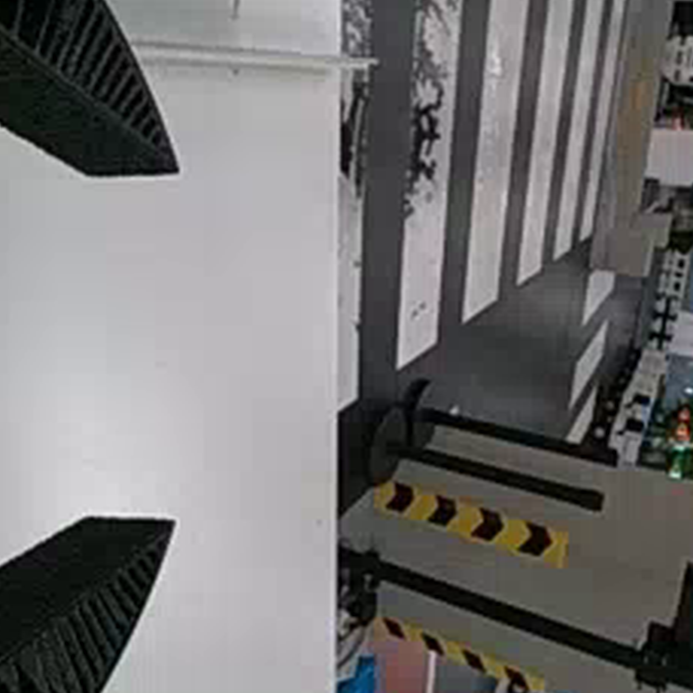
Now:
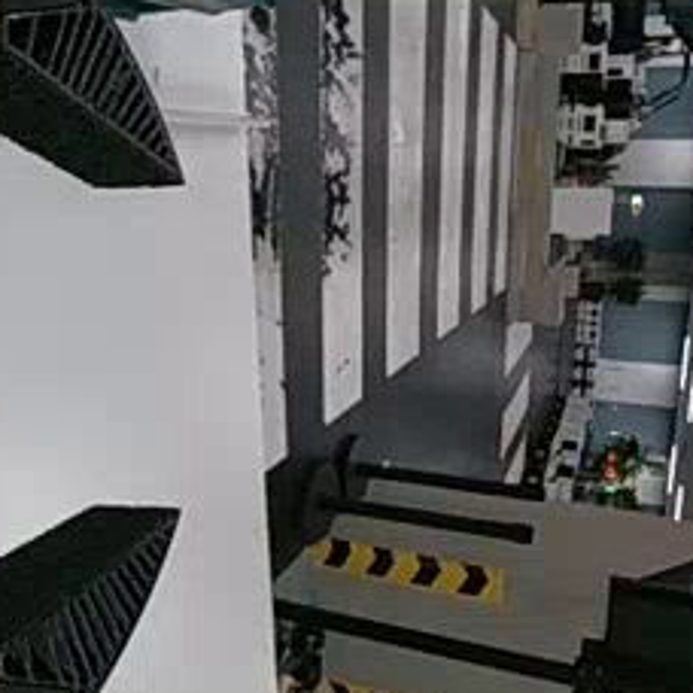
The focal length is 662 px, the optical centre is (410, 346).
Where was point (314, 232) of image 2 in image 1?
[399, 169]
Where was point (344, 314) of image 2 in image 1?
[425, 256]
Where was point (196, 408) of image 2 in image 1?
[266, 395]
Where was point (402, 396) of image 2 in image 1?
[476, 342]
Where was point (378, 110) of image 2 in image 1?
[475, 38]
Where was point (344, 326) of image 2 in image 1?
[424, 269]
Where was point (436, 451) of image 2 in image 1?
[505, 399]
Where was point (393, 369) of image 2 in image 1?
[470, 314]
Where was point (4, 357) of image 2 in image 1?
[44, 352]
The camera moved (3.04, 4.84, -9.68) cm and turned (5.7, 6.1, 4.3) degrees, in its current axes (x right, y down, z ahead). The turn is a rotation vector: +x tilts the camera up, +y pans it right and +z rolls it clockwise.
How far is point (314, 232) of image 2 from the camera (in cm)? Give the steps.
In image 1: (399, 169)
Lens distortion: small
Corrected for the turn = (399, 169) rotated by (-5.7, -6.1, -4.3) degrees = (318, 241)
Shift in y = 241 - 232 = 9 px, too small to triangulate
Estimated depth: about 250.1 cm
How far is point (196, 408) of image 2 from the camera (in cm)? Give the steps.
In image 1: (266, 395)
Lens distortion: small
Corrected for the turn = (266, 395) rotated by (-5.7, -6.1, -4.3) degrees = (194, 478)
Shift in y = 478 - 408 = 70 px
Pixels from centre = 478 - 346 = 132 px
Depth = (focal length * move down - pixels from centre * move ahead) / shift = (662 * 4.84 - 132 * (-9.68)) / 70 = (3204.08 - (-1277.76)) / 70 = 4481.84 / 70 = 64.0 cm
